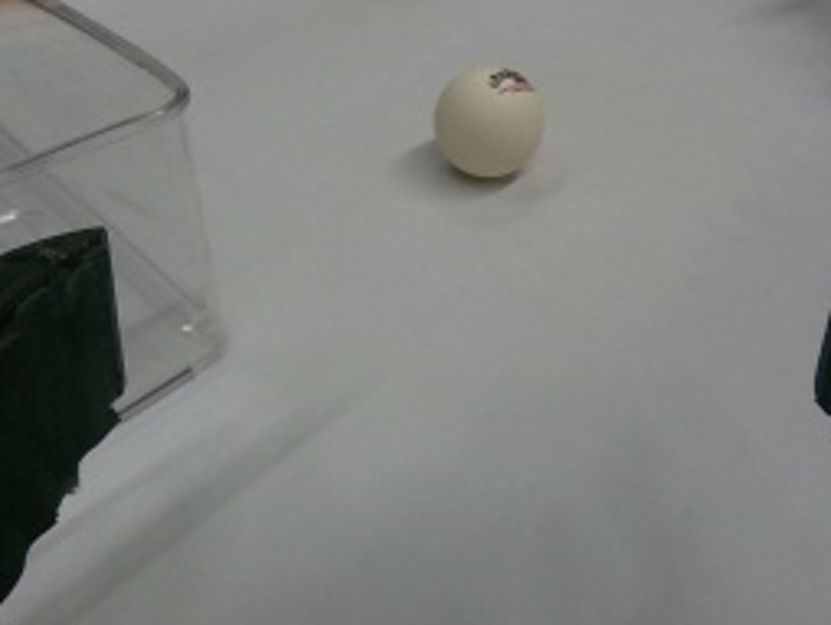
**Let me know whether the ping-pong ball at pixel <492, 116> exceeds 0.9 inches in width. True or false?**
true

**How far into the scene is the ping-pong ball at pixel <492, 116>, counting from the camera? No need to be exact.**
Depth: 24 centimeters.

